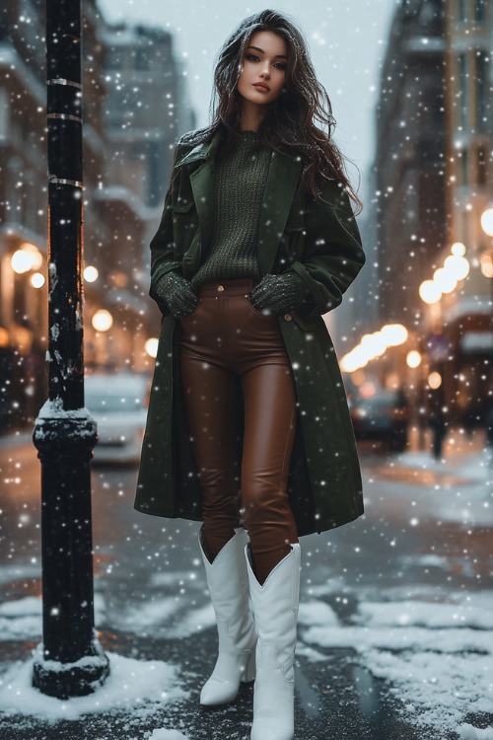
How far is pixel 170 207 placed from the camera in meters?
2.87

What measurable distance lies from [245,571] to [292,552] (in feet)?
1.29

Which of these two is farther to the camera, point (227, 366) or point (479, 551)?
point (479, 551)

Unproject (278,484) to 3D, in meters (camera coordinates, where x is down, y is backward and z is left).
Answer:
(0.35, -2.54, -0.10)

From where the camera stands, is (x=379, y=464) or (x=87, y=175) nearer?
(x=379, y=464)

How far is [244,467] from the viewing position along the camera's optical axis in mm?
2580

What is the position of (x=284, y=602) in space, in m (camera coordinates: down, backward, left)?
(0.69, -2.50, -0.11)

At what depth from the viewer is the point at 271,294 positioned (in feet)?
8.32

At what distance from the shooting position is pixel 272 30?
8.67ft

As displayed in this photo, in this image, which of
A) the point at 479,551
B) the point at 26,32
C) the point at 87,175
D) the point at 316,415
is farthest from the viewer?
the point at 87,175

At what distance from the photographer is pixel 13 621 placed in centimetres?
384

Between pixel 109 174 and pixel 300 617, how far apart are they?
219ft

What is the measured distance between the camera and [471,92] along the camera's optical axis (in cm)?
3647

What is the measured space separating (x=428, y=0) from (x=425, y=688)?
48.8 m

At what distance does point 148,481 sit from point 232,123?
1.22 meters

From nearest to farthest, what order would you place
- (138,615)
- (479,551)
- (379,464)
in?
1. (138,615)
2. (479,551)
3. (379,464)

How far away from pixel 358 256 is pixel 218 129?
622 mm

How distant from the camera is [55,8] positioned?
9.70 feet

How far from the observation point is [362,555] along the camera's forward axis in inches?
223

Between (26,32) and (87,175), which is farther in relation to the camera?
(87,175)

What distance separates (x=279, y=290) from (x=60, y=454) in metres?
0.98

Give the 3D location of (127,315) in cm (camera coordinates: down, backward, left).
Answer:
(-355, -5462, 771)

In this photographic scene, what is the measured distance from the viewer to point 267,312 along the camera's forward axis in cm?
257
